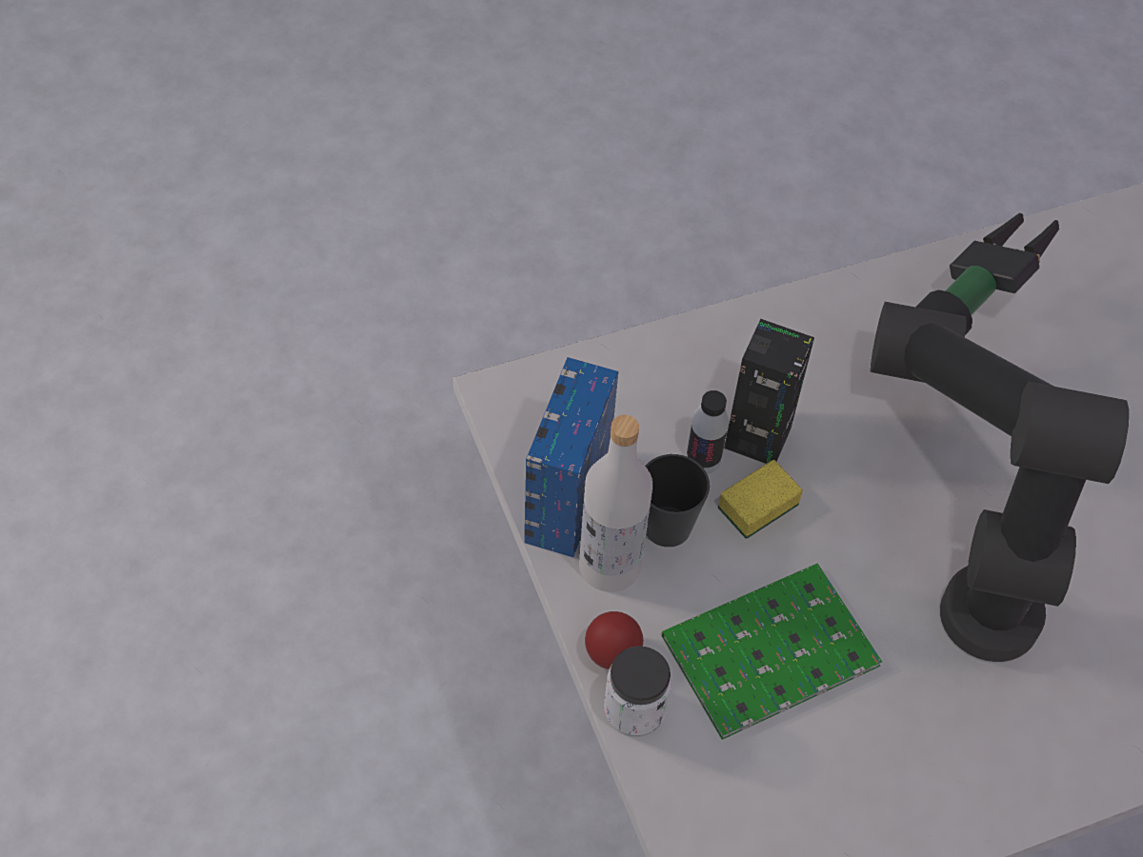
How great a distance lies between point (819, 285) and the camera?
7.466 ft

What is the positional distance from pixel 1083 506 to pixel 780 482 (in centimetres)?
39.1

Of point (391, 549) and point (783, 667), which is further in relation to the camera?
point (391, 549)

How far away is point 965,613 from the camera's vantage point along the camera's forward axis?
195.7 cm

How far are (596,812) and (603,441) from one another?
0.74m

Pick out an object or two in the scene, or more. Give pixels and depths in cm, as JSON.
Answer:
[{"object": "bottle", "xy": [615, 512], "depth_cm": 184.4}, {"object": "cup", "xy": [675, 494], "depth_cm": 204.3}]

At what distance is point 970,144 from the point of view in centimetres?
327.3

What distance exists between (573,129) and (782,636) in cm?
156.5

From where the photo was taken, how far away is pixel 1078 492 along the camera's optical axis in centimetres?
177.0

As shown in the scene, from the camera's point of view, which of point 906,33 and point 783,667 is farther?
point 906,33

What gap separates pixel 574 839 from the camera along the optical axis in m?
2.45

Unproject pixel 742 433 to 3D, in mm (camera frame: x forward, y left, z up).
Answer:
(2076, -215, -7)

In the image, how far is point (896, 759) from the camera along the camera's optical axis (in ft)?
6.19

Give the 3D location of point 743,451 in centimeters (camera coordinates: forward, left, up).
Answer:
(210.6, -21.9, -3.0)

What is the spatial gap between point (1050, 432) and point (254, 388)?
1.58 metres

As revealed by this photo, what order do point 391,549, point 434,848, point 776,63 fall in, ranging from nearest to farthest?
point 434,848 < point 391,549 < point 776,63

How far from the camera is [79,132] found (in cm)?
320.8

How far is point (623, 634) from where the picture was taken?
74.44 inches
